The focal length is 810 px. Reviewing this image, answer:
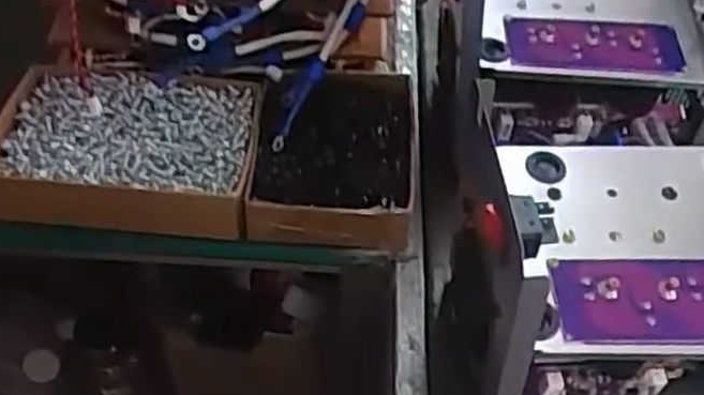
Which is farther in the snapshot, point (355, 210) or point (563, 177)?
point (355, 210)

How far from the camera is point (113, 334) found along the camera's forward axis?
1.121 meters

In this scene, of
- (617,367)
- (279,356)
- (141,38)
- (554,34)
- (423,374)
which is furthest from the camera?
(279,356)

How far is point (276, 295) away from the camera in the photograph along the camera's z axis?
1.087m

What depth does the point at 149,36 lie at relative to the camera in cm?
71.8

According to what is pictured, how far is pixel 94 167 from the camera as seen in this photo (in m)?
0.643

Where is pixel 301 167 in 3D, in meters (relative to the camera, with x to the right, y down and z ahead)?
(-0.042, -0.025, 0.669)

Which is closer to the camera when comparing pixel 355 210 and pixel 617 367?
pixel 617 367

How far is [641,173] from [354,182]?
0.760ft

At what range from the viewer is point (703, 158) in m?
0.537

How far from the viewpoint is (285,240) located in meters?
0.647

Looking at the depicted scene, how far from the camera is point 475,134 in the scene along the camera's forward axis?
641 millimetres

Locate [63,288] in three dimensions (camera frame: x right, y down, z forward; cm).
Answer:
(-40.1, 12.7, 111.5)

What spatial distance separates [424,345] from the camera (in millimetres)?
592

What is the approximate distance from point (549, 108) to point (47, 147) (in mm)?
413

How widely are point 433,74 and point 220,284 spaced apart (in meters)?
0.442

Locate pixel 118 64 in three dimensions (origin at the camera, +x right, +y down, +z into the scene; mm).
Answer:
(-215, -122, 744)

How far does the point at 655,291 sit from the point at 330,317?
25.48 inches

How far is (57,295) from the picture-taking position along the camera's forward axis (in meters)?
1.116

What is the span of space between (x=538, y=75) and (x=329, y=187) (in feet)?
0.616

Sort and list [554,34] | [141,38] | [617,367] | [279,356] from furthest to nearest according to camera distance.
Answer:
[279,356] > [141,38] > [554,34] > [617,367]

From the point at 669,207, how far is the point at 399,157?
8.76 inches
